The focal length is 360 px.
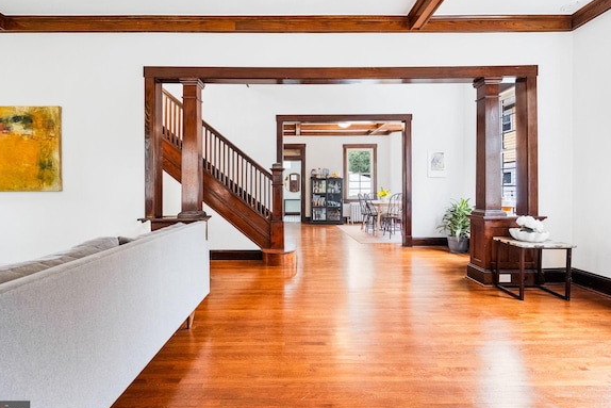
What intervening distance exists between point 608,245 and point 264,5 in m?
4.47

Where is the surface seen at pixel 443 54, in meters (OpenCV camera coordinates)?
(1.63, -1.76, 4.21)

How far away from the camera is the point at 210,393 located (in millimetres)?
1998

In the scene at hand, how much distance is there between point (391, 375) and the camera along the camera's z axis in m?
2.21

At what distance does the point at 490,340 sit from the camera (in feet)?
8.90

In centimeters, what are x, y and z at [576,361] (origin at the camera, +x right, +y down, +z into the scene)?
(177, 103, 239)

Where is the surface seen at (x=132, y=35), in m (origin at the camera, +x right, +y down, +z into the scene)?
(-2.01, -1.95, 4.04)

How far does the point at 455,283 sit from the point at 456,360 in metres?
2.03

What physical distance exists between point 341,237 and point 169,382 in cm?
656

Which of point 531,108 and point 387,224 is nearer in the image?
point 531,108

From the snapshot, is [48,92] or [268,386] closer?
[268,386]

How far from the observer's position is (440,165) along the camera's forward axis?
23.4 feet

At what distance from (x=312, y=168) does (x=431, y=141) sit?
17.6ft

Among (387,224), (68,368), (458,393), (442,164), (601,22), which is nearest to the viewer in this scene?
(68,368)

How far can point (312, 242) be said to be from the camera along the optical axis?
25.0 feet

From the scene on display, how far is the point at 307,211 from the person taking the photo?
11.8 metres

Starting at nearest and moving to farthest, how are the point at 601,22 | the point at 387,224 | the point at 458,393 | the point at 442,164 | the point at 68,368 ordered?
the point at 68,368, the point at 458,393, the point at 601,22, the point at 442,164, the point at 387,224

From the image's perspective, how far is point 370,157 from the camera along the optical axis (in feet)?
39.3

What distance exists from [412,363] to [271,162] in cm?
478

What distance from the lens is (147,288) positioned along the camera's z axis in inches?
76.8

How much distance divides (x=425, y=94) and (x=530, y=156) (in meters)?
3.26

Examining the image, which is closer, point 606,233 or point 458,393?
point 458,393

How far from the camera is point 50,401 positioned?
1.16 m
